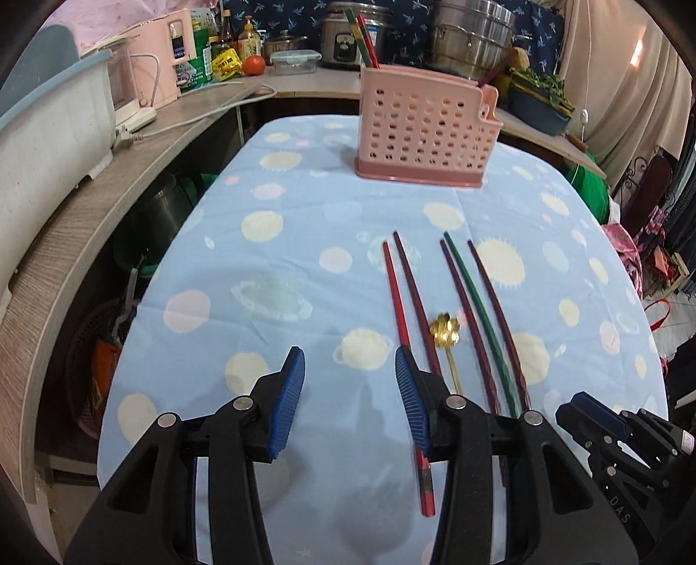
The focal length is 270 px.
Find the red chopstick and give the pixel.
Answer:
[393, 296]

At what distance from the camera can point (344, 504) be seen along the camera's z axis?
127 mm

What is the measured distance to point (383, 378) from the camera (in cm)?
18.2

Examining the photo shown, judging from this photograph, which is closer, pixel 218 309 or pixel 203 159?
pixel 218 309

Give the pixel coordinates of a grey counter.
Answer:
[87, 226]

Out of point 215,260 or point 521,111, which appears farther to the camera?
point 521,111

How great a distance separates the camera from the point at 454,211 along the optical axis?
297 mm

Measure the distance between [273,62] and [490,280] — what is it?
80.1 centimetres

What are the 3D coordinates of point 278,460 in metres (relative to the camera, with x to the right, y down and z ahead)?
(-0.046, 0.117, 0.143)

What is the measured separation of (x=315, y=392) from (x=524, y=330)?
19.2 cm

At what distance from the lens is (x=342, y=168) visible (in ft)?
1.109

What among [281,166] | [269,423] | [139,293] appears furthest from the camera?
[139,293]

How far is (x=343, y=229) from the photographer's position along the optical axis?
0.267 m

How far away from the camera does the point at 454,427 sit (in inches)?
2.65

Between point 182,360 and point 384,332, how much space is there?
0.535 feet

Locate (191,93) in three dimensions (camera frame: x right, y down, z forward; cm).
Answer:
(-38.0, -45.4, 43.8)

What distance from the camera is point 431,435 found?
66mm

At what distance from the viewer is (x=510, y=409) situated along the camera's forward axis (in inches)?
6.50

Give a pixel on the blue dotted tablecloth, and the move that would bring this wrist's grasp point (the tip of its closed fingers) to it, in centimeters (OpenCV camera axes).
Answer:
(283, 270), offset (-5.8, -4.5, 10.3)

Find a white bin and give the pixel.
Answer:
(47, 144)

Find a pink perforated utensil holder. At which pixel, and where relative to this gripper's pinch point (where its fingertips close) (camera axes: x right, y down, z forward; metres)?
(424,130), offset (0.089, -0.214, 0.141)

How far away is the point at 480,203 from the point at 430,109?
13.9 cm

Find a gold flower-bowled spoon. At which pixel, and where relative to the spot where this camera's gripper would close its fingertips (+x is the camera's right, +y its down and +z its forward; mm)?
(444, 327), offset (75, 1, 67)
